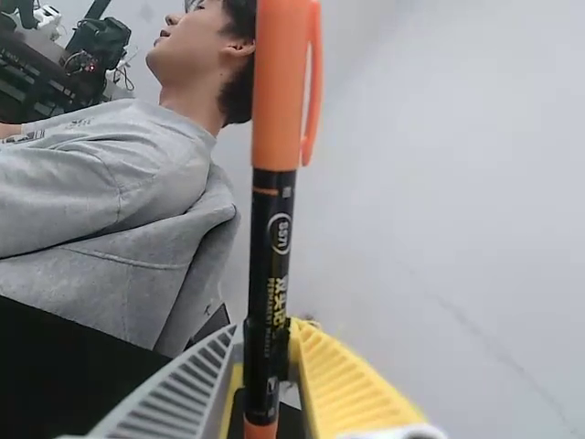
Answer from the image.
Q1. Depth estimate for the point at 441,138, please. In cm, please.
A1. Depth: 81.6 cm.

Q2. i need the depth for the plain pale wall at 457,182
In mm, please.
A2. It's 774 mm away.

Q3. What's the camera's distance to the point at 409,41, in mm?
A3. Somewhere near 915 mm.

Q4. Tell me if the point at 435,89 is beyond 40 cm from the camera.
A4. Yes

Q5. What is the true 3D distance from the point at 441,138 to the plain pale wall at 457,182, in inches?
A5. I'd say 3.9 in.

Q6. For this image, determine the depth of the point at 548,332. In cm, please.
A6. Around 61.5 cm.

